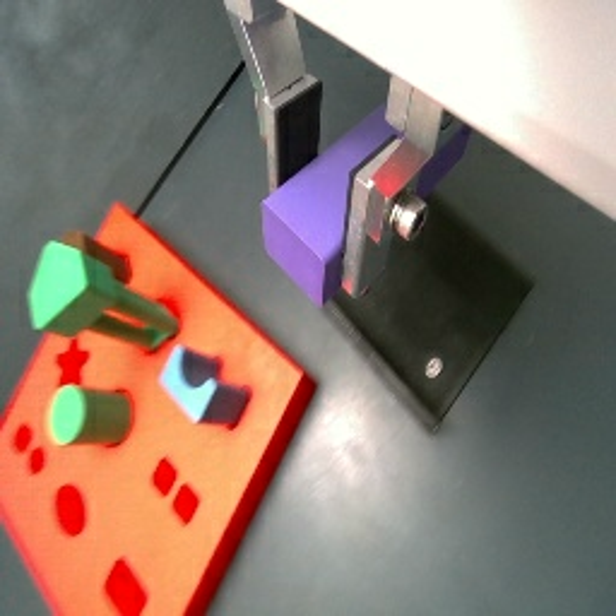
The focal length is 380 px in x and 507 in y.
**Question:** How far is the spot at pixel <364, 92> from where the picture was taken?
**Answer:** Around 14.2in.

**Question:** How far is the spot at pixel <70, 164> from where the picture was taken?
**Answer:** Around 14.8in.

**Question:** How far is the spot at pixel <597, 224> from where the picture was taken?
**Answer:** Around 11.1in.

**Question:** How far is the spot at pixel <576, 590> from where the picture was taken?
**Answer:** Around 9.7in.

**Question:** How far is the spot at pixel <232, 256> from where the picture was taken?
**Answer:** Around 14.6in.

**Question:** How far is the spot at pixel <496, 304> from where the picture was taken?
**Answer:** Around 10.8in.

